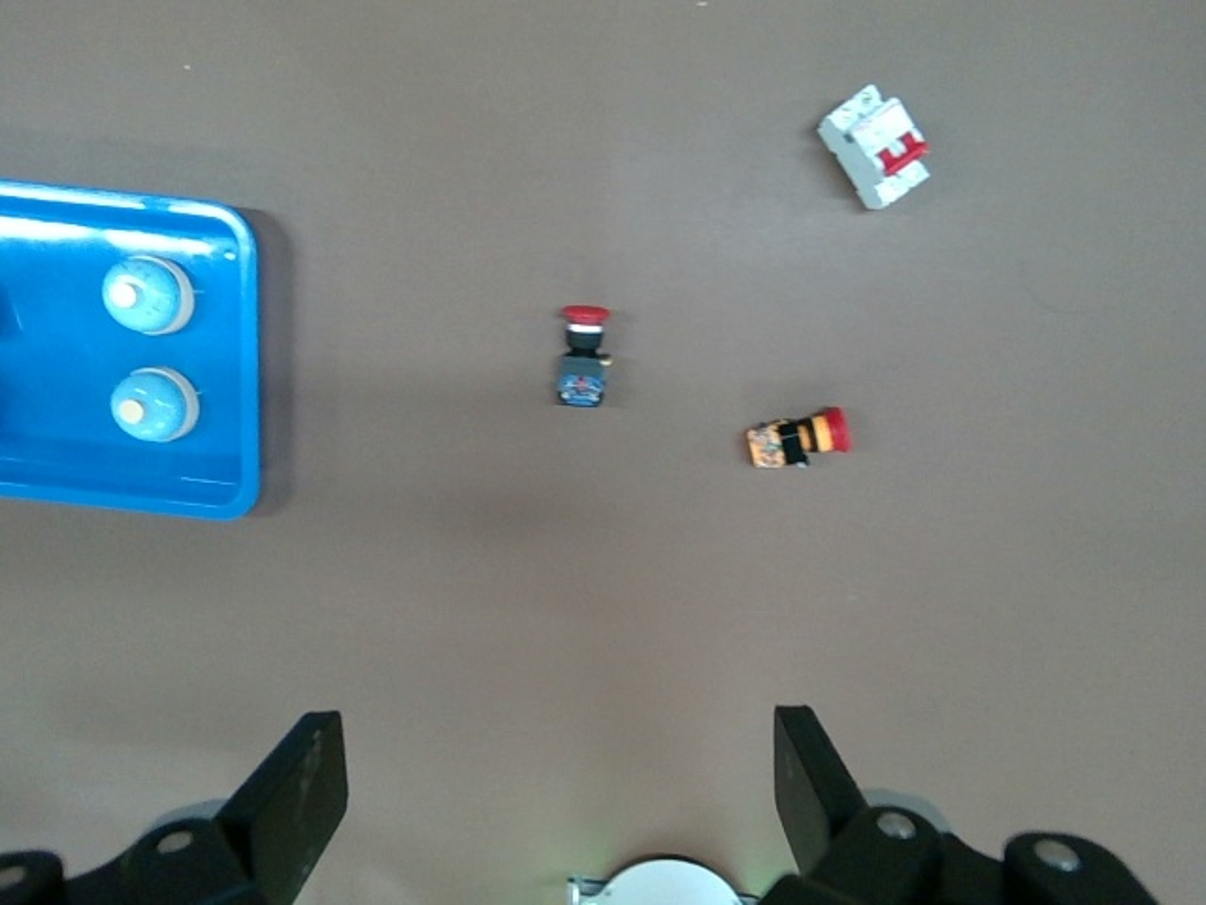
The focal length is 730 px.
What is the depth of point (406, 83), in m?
0.566
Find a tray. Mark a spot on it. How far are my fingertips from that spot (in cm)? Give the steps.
Where the fingertips would meet: pixel (559, 721), depth ≈ 16.4 cm
Tray: pixel (65, 353), depth ≈ 62.8 cm
Ahead = object depth - fingertip depth = 62.8 - 16.4 = 46.4 cm
Right of the fingertips ≈ -46.1 cm
Down from the fingertips ≈ -14.8 cm
Straight-line distance = sqrt(ahead^2 + right^2 + down^2) = sqrt(46.4^2 + (-46.1)^2 + (-14.8)^2) = 67.1 cm
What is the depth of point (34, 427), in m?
0.646
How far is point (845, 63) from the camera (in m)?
0.545
